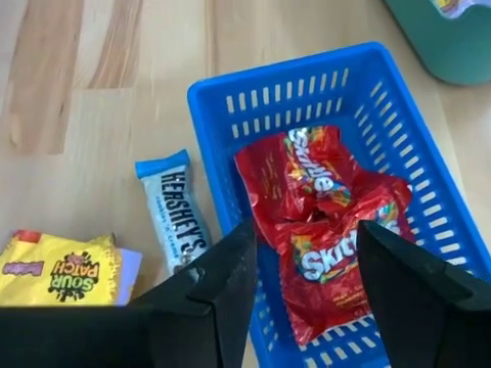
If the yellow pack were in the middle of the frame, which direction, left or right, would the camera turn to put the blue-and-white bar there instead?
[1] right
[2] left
[1]
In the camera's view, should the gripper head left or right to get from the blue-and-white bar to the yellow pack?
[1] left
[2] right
[1]
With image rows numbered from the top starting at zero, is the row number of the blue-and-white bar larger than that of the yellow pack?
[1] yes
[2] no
[2]
